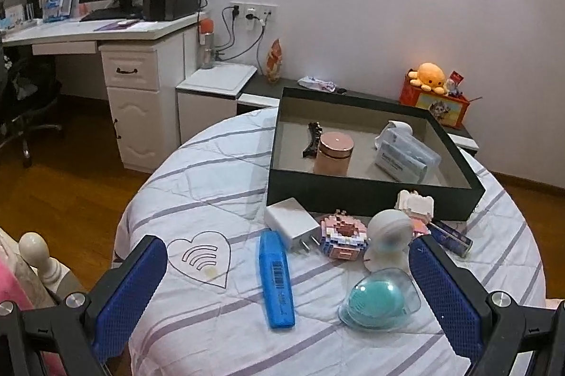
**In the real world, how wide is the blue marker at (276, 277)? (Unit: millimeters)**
approx. 26 millimetres

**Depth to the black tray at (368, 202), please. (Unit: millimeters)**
approx. 324 millimetres

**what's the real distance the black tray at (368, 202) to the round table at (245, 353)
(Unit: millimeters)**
approx. 211 millimetres

